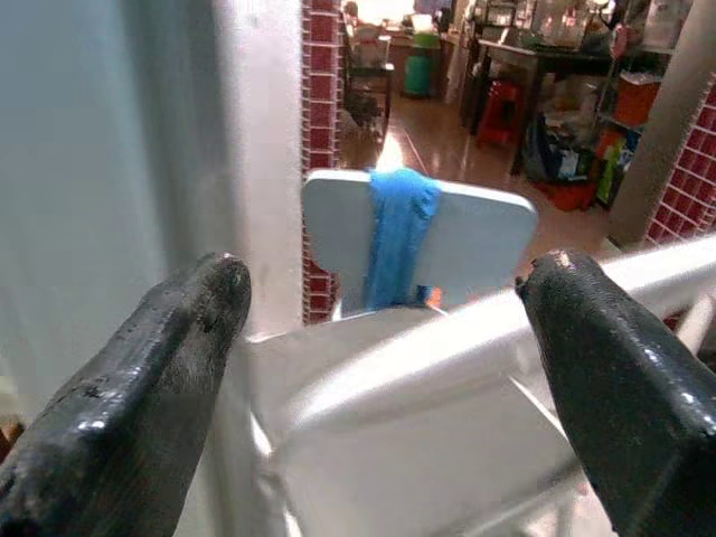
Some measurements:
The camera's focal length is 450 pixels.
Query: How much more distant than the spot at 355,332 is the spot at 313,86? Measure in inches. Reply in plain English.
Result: The distance from the camera to the spot at 313,86 exceeds that to the spot at 355,332 by 6.4 inches.
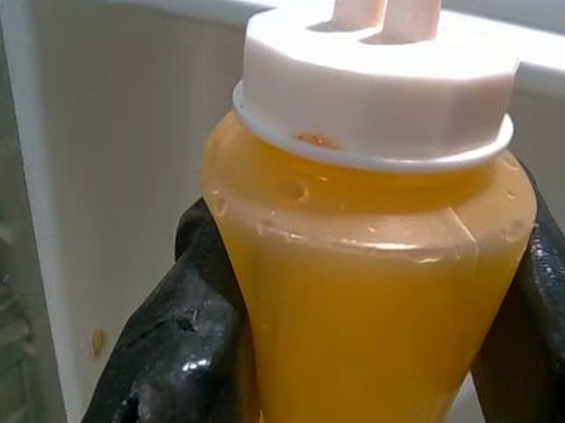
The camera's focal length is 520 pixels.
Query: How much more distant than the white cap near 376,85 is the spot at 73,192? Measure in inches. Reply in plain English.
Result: The distance from the camera to the spot at 73,192 exceeds that to the white cap near 376,85 by 4.4 inches.
